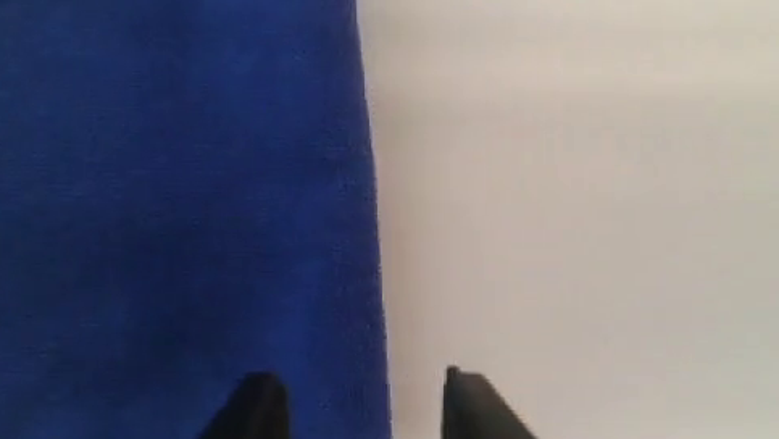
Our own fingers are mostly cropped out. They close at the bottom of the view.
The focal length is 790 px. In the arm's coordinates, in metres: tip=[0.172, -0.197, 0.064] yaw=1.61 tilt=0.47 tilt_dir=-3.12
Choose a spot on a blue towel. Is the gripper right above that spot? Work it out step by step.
Blue towel: at (107, 175)
Spot straight below the gripper: (359, 400)
Gap right in the picture ≈ -0.052 m
Gap up in the picture ≈ 0.046 m
Picture right, in the arm's axes = (cos(yaw), sin(yaw)) = (cos(1.61), sin(1.61)) = (-0.039, 0.999)
Picture up, in the arm's axes = (-sin(yaw), cos(yaw)) = (-0.999, -0.039)
Move = gap right * picture right + gap up * picture up = -0.052 * (-0.039, 0.999) + 0.046 * (-0.999, -0.039) = (-0.044, -0.054) m
Goal = tip + move = (0.172, -0.197) + (-0.044, -0.054) = (0.128, -0.251) m
Distance to move = sqrt((-0.044)^2 + (-0.054)^2) = 0.070 m
Lined up (within 0.02 m)? 0.070 >= 0.02, so no
